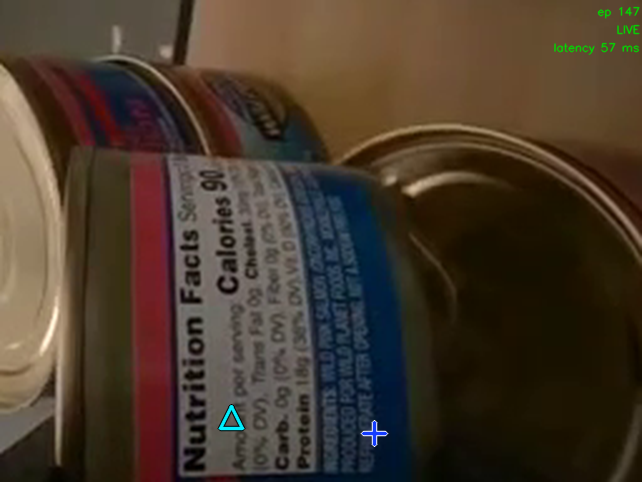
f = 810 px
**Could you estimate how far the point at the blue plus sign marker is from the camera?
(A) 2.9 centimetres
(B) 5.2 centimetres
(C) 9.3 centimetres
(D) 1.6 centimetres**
C

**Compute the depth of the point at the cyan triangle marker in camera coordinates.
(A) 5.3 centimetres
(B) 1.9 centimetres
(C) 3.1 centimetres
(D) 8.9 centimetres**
D

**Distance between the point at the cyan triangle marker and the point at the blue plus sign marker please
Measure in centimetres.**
1.7 centimetres

